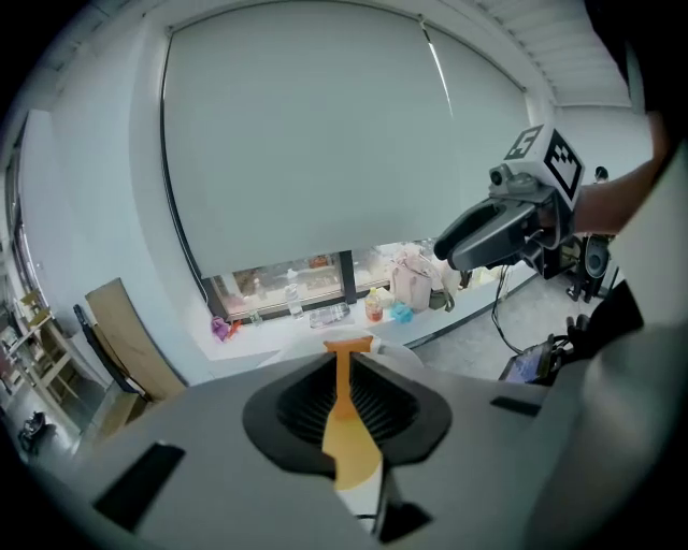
The orange cushion located at (349, 347) lies at roughly 61.2 centimeters from the camera.
Point (369, 196) lies at a distance from the orange cushion located at (349, 347) of about 75.4 centimeters.
Along the camera's viewing axis, point (369, 196) is 82.0 centimeters out.
The distance from the camera to point (416, 233) is 96.8 centimeters.
The distance of point (416, 233) from point (248, 142) is about 107.8 centimeters.
The distance from the camera to point (266, 293) is 117.8 centimeters.
Between point (341, 240) and point (355, 290), the object deeper in the scene is point (355, 290).
